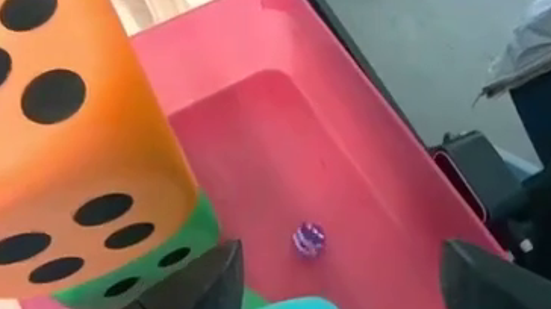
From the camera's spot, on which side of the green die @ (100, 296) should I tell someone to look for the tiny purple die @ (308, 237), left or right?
right
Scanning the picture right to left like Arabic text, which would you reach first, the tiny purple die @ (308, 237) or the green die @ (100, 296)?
the tiny purple die
